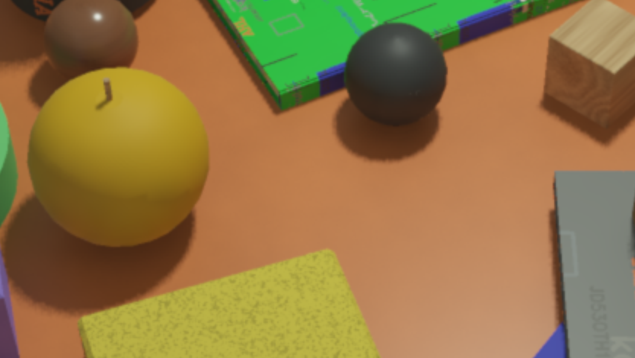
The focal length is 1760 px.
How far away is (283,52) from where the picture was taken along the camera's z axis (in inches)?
29.49

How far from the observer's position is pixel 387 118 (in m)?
0.714

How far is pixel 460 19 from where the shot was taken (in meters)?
0.760

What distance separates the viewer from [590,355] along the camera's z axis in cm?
62.9

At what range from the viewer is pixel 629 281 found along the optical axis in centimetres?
65.1

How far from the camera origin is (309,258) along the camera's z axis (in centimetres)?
65.7

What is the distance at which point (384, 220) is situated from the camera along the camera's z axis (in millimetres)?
700

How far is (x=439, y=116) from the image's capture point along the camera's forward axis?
2.419 ft

